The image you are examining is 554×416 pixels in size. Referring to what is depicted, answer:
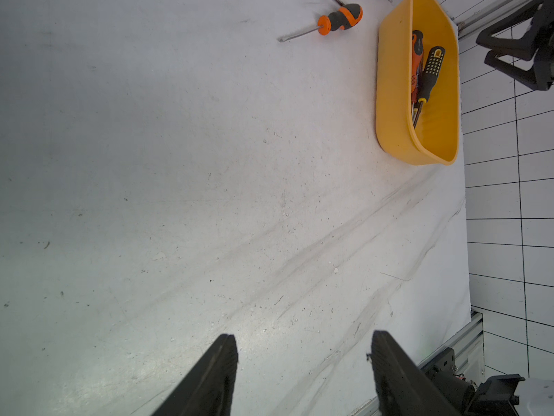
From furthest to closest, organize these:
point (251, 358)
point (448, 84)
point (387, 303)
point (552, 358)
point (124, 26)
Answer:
point (552, 358) > point (448, 84) > point (387, 303) > point (251, 358) > point (124, 26)

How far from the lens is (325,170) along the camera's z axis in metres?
0.299

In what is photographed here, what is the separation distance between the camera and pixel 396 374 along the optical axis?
2.64 inches

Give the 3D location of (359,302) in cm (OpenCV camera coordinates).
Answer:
(12.0, 12.7, 32.6)

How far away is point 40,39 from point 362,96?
340 mm

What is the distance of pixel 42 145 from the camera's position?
0.546 feet

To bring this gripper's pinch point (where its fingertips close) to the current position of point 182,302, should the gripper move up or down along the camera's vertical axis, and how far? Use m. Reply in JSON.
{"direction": "down", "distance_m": 0.025}

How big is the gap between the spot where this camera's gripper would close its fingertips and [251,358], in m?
0.172

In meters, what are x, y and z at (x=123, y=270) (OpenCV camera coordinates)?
(-0.115, 0.044, 0.186)

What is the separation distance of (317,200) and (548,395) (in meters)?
0.377

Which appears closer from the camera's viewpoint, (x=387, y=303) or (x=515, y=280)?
(x=387, y=303)

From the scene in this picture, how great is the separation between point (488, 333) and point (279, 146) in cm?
70.3

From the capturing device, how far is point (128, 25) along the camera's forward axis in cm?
19.3

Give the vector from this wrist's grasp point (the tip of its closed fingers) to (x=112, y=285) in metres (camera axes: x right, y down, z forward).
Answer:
(-0.129, 0.003, 0.088)

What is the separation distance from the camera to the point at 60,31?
0.567ft

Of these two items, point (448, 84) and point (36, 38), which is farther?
point (448, 84)

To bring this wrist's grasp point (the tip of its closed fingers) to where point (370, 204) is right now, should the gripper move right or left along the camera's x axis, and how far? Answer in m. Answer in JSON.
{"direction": "right", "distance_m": 0.137}

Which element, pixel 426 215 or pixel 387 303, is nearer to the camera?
pixel 387 303

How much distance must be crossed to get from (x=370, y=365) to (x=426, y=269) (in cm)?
20.9

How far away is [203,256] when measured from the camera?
21.7 cm

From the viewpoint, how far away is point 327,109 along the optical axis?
1.001 ft

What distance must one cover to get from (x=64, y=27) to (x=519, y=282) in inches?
32.66

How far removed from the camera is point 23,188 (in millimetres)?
162

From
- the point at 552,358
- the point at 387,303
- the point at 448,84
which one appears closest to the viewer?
the point at 387,303

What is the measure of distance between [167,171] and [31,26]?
0.113 metres

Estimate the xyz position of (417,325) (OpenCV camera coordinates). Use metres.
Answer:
(0.259, 0.201, 0.408)

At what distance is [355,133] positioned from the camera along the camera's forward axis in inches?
13.11
